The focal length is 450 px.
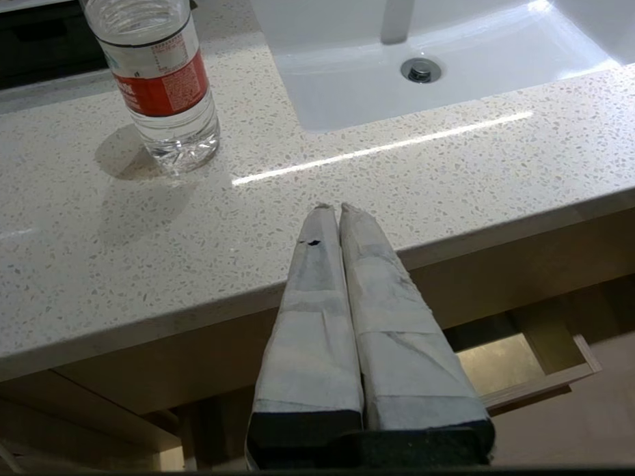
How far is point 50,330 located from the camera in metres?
0.295

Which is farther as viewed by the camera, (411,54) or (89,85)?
(411,54)

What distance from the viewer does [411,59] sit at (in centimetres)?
69.5

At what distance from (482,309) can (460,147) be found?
327mm

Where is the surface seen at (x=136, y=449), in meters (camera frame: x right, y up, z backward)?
(-0.305, -0.355, -0.728)

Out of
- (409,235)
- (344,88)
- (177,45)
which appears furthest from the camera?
(344,88)

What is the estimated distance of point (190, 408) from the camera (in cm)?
72.6

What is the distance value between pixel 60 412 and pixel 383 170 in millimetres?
445

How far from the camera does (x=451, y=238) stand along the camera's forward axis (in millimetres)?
345

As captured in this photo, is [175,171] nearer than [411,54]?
Yes

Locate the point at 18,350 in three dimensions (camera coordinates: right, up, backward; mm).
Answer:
(-201, -76, -288)

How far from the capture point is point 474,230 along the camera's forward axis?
1.135 ft

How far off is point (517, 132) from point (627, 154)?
92mm

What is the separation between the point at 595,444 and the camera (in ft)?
2.677

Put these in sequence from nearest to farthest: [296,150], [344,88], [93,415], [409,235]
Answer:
1. [409,235]
2. [296,150]
3. [93,415]
4. [344,88]

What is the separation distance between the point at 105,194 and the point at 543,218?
357 millimetres

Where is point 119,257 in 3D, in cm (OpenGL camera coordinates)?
(-14.9, -1.5, -32.6)

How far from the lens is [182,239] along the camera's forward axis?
13.19 inches

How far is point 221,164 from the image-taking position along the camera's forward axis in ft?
1.233

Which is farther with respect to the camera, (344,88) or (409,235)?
(344,88)

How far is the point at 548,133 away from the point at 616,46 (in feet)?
1.168

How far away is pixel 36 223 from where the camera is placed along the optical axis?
340mm

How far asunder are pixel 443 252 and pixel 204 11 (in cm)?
37.7
